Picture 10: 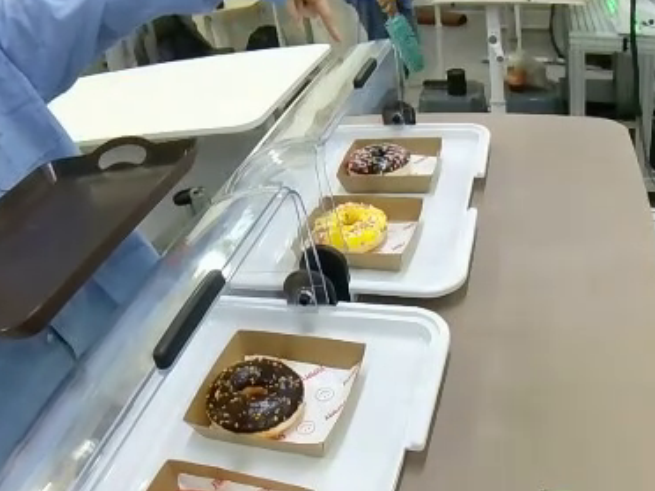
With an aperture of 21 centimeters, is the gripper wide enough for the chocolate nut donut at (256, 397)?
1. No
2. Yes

2

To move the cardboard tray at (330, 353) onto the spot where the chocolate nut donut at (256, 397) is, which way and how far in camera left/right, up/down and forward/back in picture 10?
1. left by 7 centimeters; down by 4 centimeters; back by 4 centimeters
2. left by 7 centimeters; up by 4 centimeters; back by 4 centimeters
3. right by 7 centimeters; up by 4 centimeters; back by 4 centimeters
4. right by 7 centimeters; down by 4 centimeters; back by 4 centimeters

1

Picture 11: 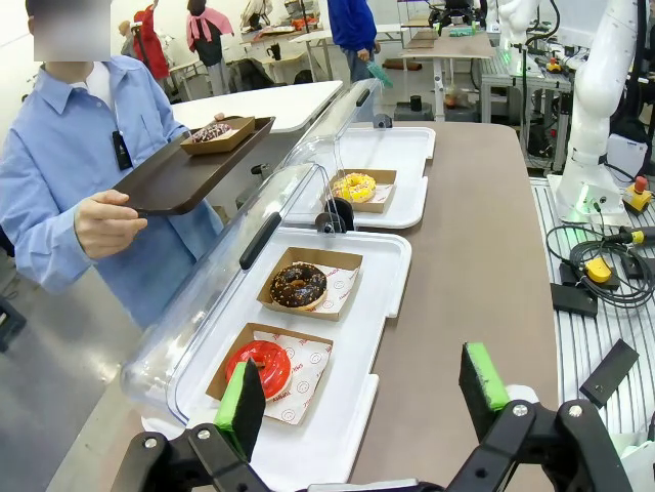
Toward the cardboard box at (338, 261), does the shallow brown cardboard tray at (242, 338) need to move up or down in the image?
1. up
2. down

1

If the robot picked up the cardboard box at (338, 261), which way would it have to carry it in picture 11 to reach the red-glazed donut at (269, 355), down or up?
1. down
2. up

1

